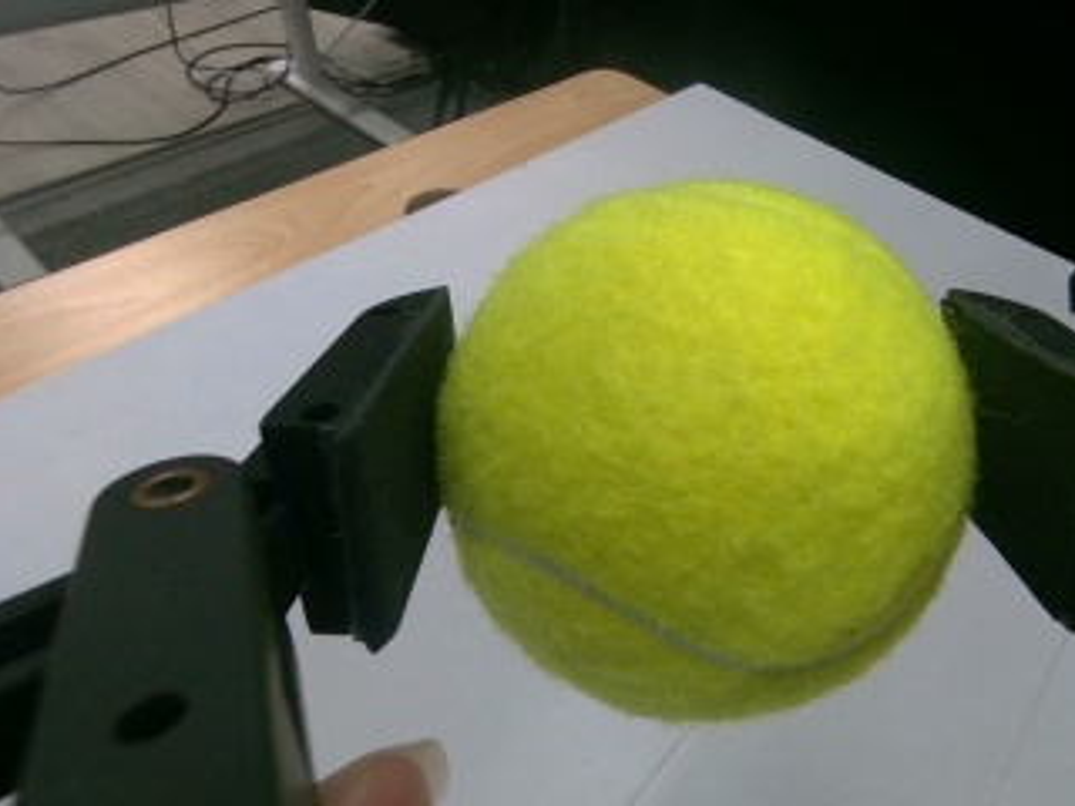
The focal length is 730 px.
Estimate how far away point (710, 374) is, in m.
0.061
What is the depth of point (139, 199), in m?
1.504
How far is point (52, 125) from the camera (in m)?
1.640
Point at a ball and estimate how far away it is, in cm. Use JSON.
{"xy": [707, 441], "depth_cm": 6.0}
